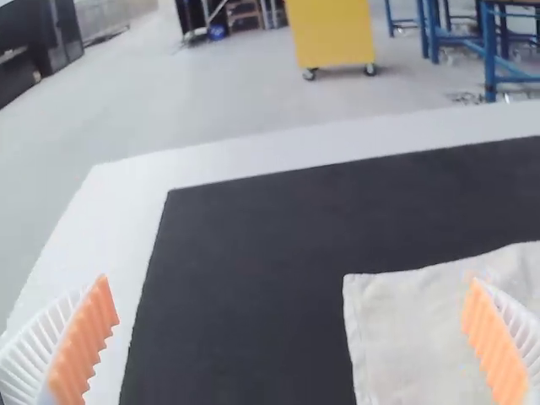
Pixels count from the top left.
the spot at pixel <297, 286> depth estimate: 1.9 feet
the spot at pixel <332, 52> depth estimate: 12.7 feet
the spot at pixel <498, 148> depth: 2.7 feet
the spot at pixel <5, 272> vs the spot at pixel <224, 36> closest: the spot at pixel <5, 272>
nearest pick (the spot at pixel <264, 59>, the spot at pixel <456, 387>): the spot at pixel <456, 387>
